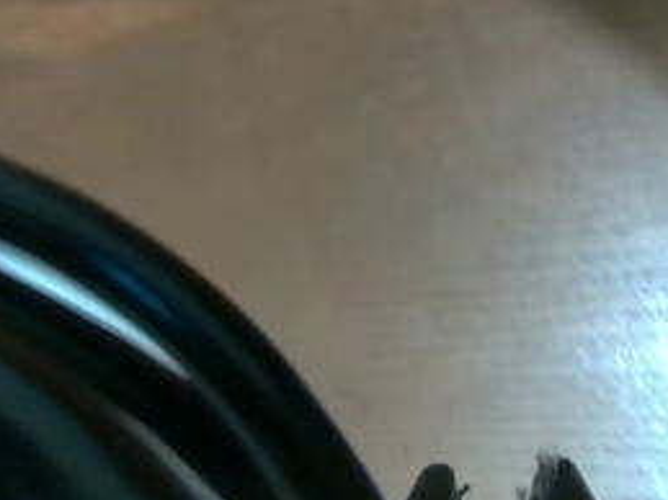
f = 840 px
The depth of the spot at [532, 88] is 18 cm.
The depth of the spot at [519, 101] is 18 cm.
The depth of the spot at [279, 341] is 25 cm.
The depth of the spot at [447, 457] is 23 cm.
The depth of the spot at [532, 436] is 21 cm.
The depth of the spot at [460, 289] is 21 cm.
